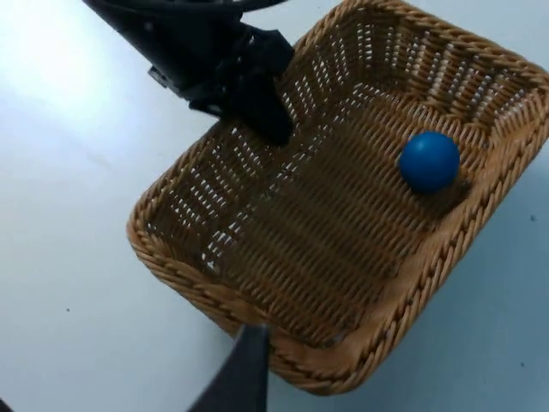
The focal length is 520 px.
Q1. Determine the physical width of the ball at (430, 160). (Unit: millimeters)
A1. 46 mm

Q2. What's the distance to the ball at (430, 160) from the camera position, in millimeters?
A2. 411 mm

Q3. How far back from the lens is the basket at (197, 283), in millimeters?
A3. 312 mm

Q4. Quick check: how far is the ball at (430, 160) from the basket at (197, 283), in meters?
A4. 0.212 m

